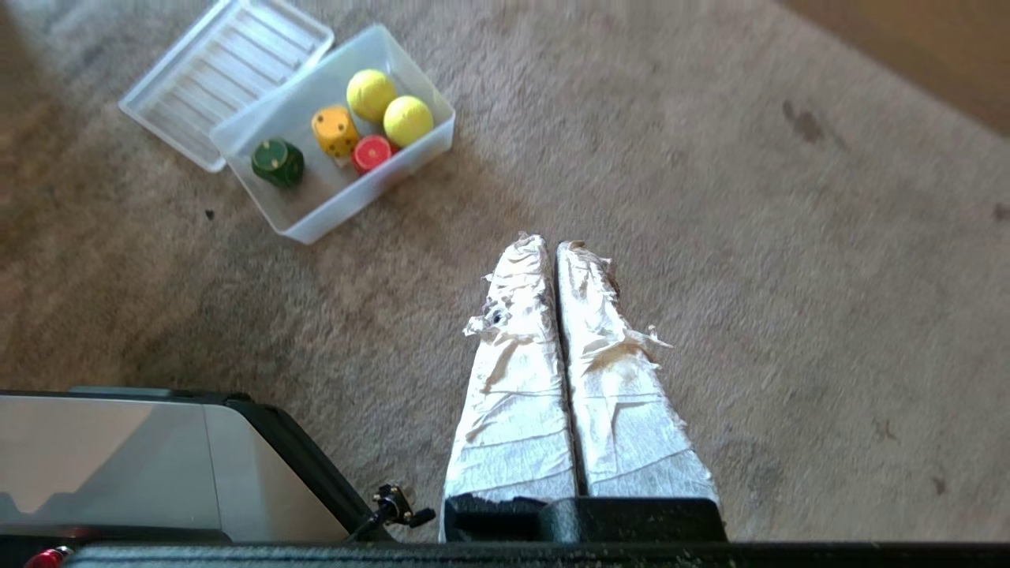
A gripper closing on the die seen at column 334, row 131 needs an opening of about 2.1 inches.
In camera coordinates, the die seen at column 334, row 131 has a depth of 26.1 inches.
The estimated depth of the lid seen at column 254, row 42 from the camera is 29.6 inches.
